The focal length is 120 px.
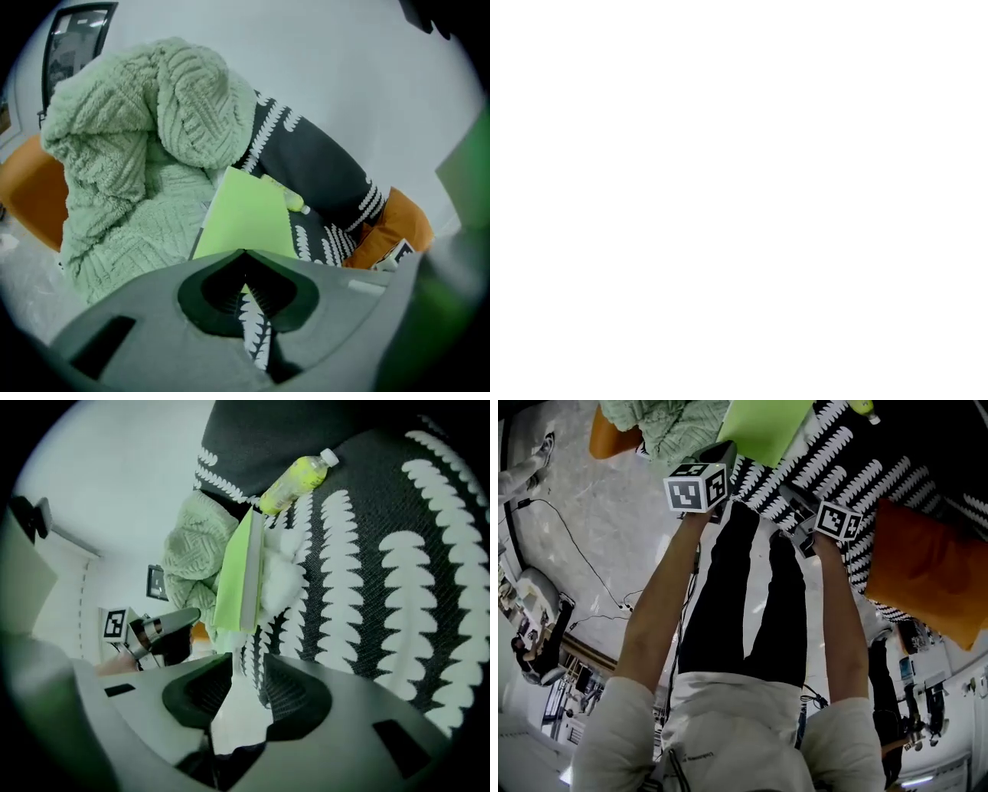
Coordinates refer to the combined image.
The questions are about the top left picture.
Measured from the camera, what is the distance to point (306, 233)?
1.128ft

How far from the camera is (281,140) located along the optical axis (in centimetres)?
39.0

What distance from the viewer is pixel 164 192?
0.634 ft

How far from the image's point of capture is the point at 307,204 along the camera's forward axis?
0.47 meters

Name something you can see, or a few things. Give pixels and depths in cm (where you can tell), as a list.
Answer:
- blanket (146, 154): 15.7 cm
- book (248, 218)

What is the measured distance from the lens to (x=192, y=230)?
0.17 m

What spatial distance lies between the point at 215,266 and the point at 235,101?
0.34 metres

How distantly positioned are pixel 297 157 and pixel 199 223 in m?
0.40

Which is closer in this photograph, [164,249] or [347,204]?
[164,249]

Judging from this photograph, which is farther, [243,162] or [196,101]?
[243,162]

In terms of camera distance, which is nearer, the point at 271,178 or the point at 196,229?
the point at 196,229

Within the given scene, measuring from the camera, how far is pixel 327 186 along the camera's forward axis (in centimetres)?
43.2

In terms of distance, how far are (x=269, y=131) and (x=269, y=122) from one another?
3.4 cm

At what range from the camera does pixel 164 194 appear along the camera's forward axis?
0.619ft

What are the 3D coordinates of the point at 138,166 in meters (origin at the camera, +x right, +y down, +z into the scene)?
(-0.159, -0.040, 0.134)

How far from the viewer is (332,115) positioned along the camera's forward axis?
0.34 meters

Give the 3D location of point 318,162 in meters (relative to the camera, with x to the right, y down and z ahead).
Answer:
(0.285, -0.122, 0.404)

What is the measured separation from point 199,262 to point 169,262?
0.10 metres
